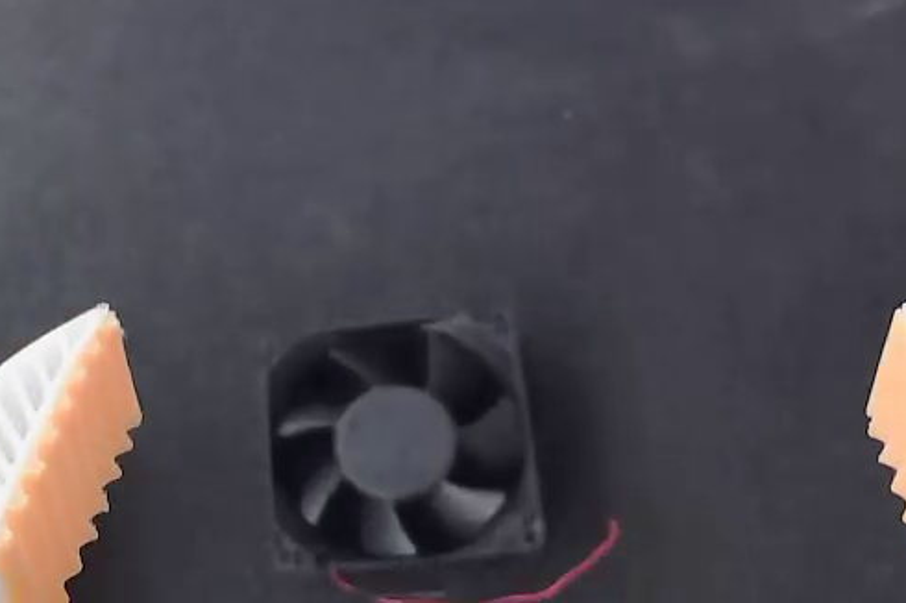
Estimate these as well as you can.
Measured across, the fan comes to 9 cm.
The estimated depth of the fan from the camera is 33 cm.
